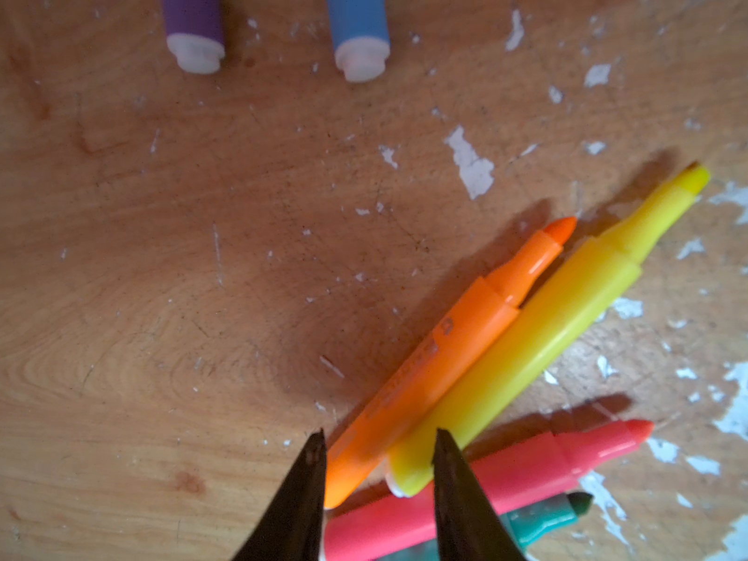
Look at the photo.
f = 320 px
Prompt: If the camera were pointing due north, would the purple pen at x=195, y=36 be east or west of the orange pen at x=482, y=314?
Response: West.

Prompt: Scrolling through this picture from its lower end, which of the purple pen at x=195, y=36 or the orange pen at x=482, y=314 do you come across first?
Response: The orange pen.

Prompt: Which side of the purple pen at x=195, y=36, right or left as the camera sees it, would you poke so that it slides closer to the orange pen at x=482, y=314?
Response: Left.

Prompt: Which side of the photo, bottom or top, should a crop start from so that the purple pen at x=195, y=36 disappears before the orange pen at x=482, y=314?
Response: Top.

